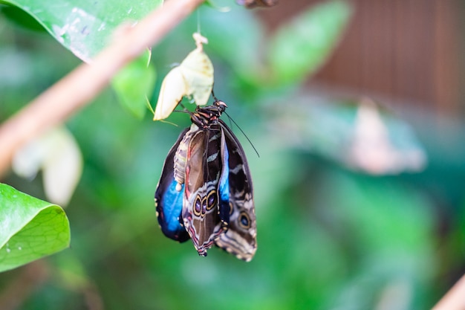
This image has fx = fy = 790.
Estimate the distance between the camera and the empty chrysalis at pixel (186, 81).
Answer:
0.272m
Estimate the distance between the camera and the butterfly at pixel (207, 187).
Answer:
0.277m
Which object, the spot at (88, 81) or the spot at (188, 196), has more distance to the camera?
Answer:
The spot at (188, 196)
depth from camera for the spot at (134, 77)
Answer:
0.286m
Depth estimate for the spot at (56, 227), please.
Answer:
0.262m
